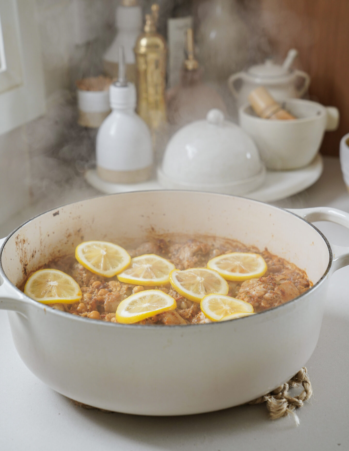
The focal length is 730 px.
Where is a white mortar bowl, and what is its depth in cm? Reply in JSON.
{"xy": [290, 133], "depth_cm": 110.4}
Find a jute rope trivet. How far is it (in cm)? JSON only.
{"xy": [272, 399], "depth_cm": 73.3}
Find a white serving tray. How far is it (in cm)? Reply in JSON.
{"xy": [263, 193], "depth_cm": 106.9}
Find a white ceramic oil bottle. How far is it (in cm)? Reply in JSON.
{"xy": [124, 136], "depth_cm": 107.1}
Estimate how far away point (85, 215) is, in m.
0.881
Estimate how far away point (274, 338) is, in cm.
68.3
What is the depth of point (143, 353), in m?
0.664
